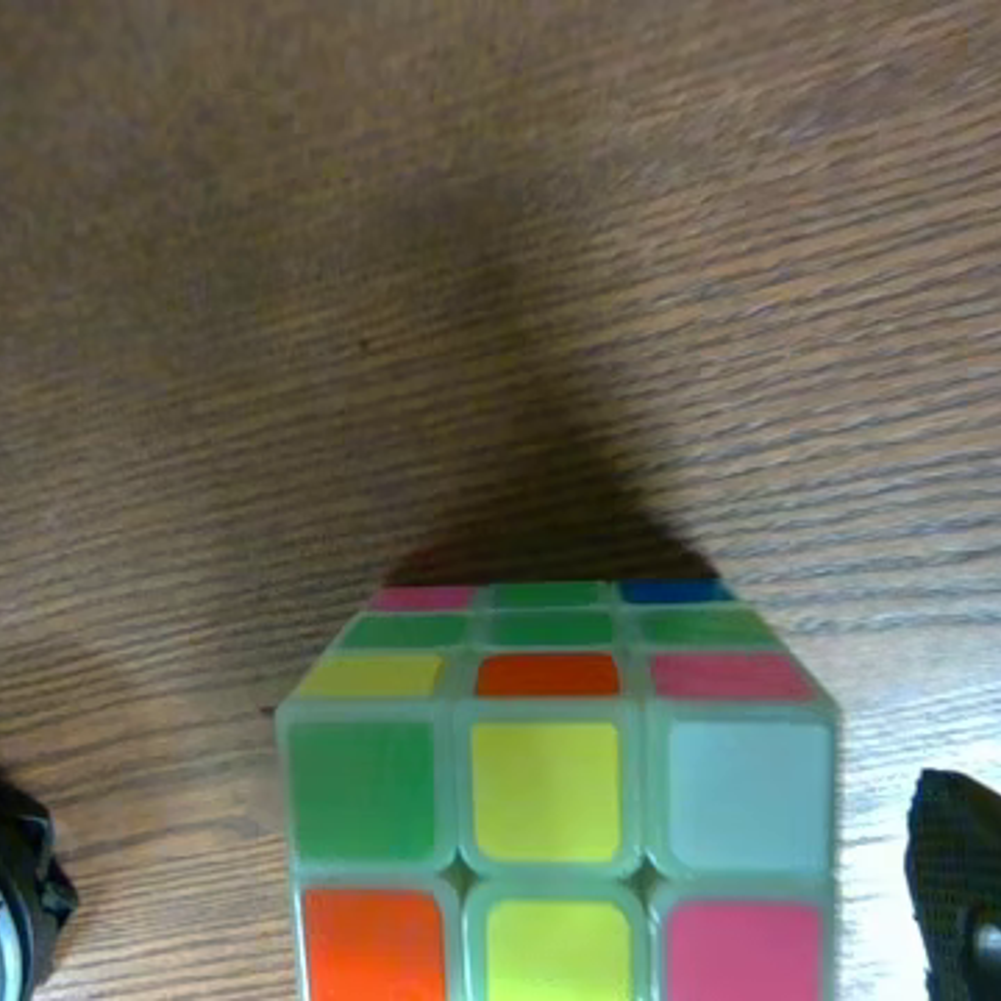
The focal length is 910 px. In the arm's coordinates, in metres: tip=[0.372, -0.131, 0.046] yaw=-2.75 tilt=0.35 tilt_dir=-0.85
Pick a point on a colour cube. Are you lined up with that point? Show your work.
Colour cube: at (560, 735)
Spot straight below the gripper: (423, 828)
Error right in the image: about 0.014 m
Error up in the image: about 0.013 m
Image right, in the arm's axes = (cos(yaw), sin(yaw)) = (cos(-2.75), sin(-2.75)) = (-0.924, -0.382)
Image up, in the arm's axes = (-sin(yaw), cos(yaw)) = (0.382, -0.924)
Move = error right * image right + error up * image up = 0.014 * (-0.924, -0.382) + 0.013 * (0.382, -0.924) = (-0.008, -0.017) m
Goal = tip + move = (0.372, -0.131) + (-0.008, -0.017) = (0.364, -0.148) m
Length of the move = sqrt((-0.008)^2 + (-0.017)^2) = 0.019 m
Lined up (within 0.02 m)? 0.019 < 0.02, so yes
